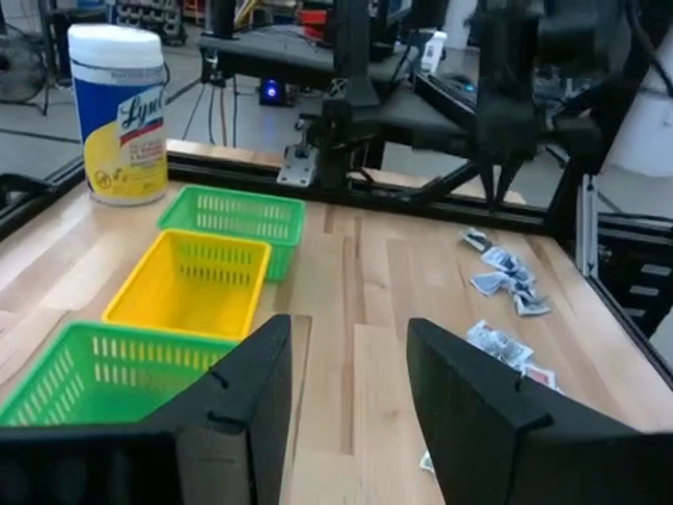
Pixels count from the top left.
Q1. If you stretched a string from the spot at pixel (534, 80) straight to the spot at pixel (65, 298), how long would it be (millimetres)?
A1. Close to 516 mm.

Q2. If I'm looking through this camera, how far away is the spot at pixel (167, 364) (millimetres)?
A2. The camera is 340 mm from the spot at pixel (167, 364).

Q3. Is it the case that the spot at pixel (23, 108) lies farther from the camera than the spot at pixel (366, 349)? Yes or no?
A3. Yes

Q4. How far does the camera sit from the spot at pixel (65, 298) (millimetres)?
A4. Somewhere near 432 mm.

Q5. Straight-line distance, the spot at pixel (233, 265) to the spot at pixel (616, 386) (millimetres)?
A5. My estimate is 400 mm.

Q6. Find out if the spot at pixel (616, 386) is farther than 300 mm from the camera
Yes or no?
A6. Yes

Q7. Along the viewing direction, how far away is the spot at pixel (534, 80) (millimetres)?
A7. It's 466 mm away.

Q8. distance from camera to the spot at pixel (233, 265) (millimetres)?
A8. 476 mm, roughly.

